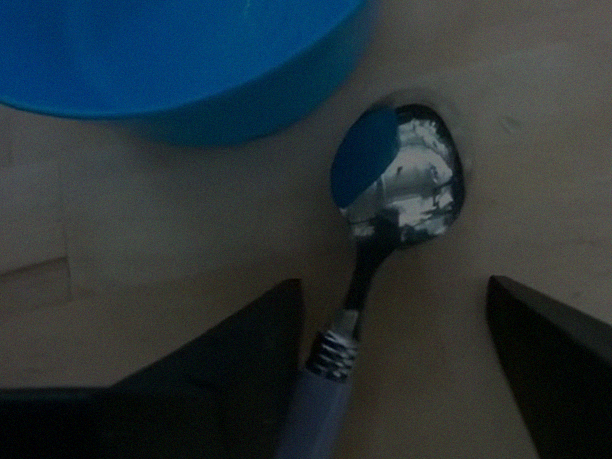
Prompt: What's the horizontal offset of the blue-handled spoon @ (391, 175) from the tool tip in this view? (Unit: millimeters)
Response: 4 left

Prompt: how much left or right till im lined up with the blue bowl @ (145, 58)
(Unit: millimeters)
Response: 75 left

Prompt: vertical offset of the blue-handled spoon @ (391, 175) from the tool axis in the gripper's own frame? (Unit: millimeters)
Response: 32 up

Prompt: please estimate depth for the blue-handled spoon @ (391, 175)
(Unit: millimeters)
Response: 102

